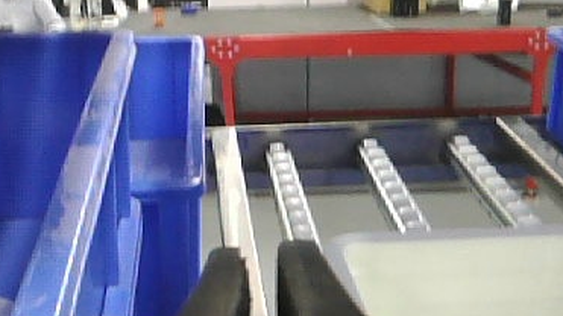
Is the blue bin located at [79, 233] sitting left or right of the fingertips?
left
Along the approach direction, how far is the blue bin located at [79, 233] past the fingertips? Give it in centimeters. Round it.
16
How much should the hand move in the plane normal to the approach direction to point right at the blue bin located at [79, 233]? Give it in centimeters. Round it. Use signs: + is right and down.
[-7, 9]
